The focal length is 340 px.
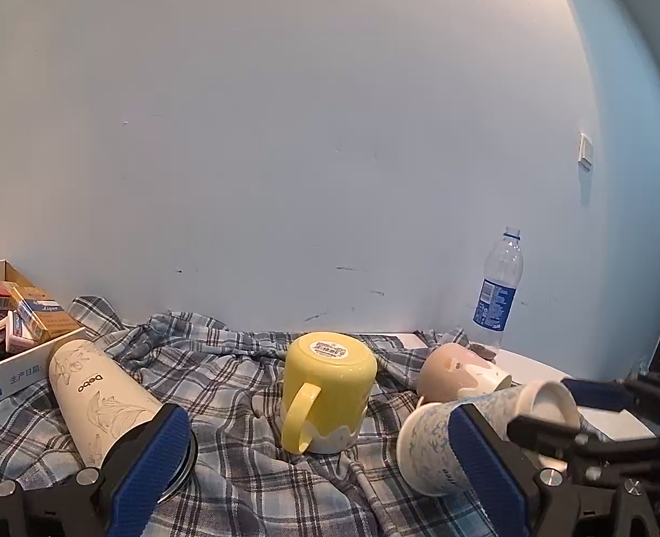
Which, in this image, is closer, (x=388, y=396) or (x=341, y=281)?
(x=388, y=396)

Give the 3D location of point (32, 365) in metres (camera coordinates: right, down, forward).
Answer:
(-0.272, 0.078, 0.205)

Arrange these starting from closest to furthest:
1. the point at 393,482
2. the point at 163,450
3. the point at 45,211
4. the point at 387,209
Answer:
the point at 163,450 → the point at 393,482 → the point at 45,211 → the point at 387,209

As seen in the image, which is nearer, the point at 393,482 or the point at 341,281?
the point at 393,482

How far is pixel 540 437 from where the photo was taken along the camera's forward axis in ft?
0.427

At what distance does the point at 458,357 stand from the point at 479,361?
0.026 metres

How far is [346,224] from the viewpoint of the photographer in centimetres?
51.5

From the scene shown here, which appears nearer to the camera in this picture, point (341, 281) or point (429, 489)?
point (429, 489)

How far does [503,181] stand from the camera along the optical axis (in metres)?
0.619

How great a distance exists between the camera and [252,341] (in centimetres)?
44.3

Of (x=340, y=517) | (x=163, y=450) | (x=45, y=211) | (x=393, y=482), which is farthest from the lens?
(x=45, y=211)

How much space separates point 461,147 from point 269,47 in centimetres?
37.3

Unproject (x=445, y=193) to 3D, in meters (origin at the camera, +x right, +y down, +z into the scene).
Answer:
(0.207, -0.139, 0.570)

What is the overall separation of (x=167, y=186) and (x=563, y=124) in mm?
910

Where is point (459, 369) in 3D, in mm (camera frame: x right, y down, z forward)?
(141, 106, 331)

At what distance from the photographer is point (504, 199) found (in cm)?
63.2

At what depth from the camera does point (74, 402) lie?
0.564ft

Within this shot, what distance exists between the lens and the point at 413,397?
365 millimetres

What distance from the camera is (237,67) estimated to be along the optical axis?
39.1cm

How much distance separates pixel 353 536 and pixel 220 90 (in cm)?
50.9

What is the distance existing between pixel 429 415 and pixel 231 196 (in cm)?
36.6

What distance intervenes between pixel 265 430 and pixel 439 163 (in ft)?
1.636

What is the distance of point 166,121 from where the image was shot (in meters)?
0.377
